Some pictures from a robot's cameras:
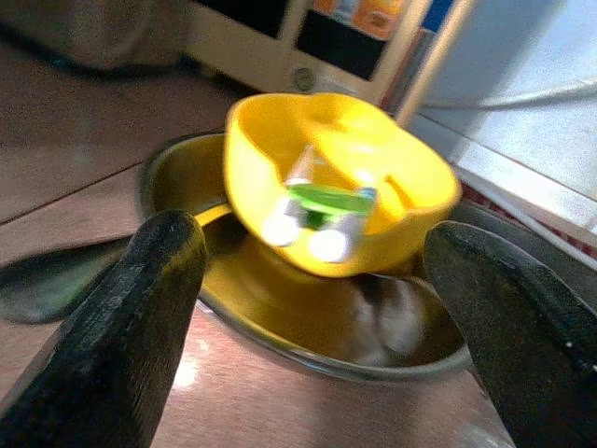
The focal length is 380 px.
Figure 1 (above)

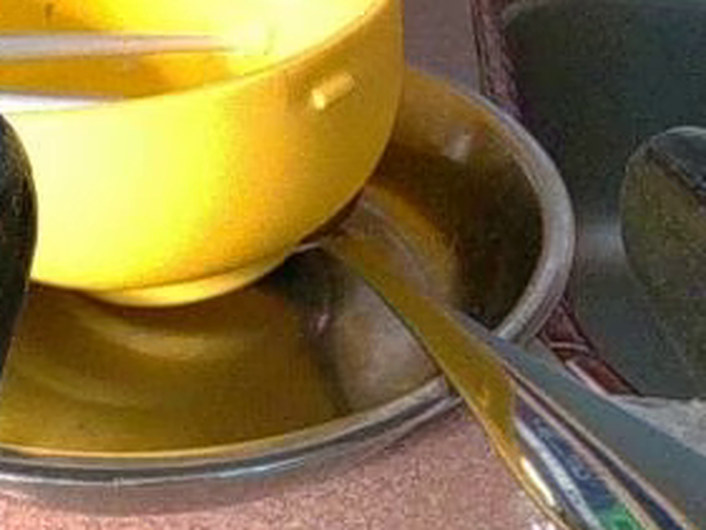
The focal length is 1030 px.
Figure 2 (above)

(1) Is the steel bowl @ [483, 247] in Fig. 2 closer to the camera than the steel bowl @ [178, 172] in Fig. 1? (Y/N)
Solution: N
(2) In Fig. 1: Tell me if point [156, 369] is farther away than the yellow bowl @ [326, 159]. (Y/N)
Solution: N
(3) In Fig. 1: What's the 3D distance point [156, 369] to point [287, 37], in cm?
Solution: approx. 29.2 cm
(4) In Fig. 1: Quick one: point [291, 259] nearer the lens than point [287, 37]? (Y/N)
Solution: Y
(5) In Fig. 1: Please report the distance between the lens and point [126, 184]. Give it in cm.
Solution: approx. 18.1 cm
